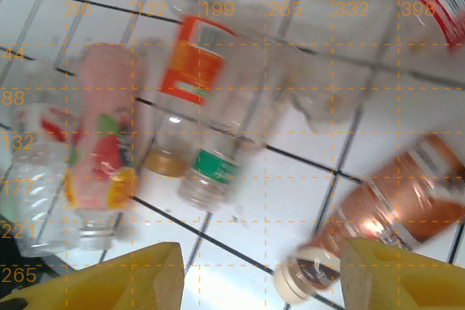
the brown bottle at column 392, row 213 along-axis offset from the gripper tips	0.119 metres
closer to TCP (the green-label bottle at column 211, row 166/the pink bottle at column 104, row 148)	The green-label bottle
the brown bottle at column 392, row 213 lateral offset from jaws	Right by 0.088 metres
